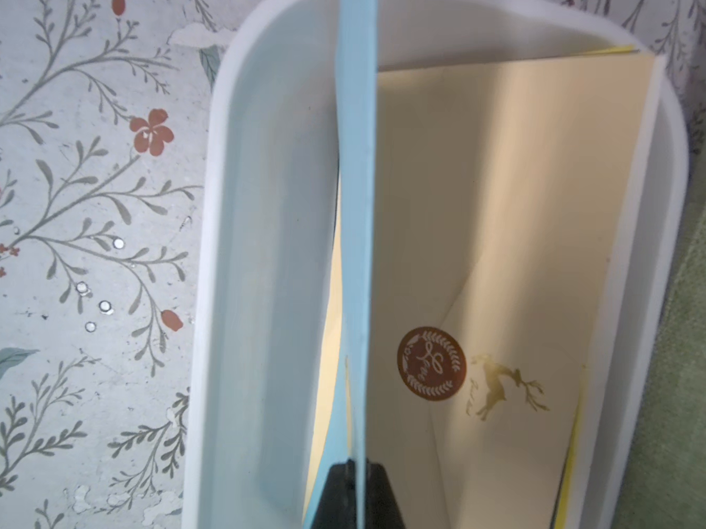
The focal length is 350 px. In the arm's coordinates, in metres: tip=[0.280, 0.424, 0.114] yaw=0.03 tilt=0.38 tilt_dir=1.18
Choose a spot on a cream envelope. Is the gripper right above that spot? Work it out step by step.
Cream envelope: pixel (510, 195)
Spot straight below the gripper: (333, 376)
Offset right in the image ≈ 0.061 m
Offset up in the image ≈ 0.076 m
Image right, in the arm's axes = (cos(yaw), sin(yaw)) = (cos(0.03), sin(0.03)) = (1.000, 0.030)
Image up, in the arm's axes = (-sin(yaw), cos(yaw)) = (-0.030, 1.000)
Move = offset right · image right + offset up · image up = 0.061 · (1.000, 0.030) + 0.076 · (-0.030, 1.000) = (0.059, 0.078) m
New position = tip + move = (0.280, 0.424) + (0.059, 0.078) = (0.339, 0.502) m
Length of the move = √(0.059² + 0.078²) = 0.098 m
Lined up (within 0.02 m)? 0.098 ≥ 0.02, so no
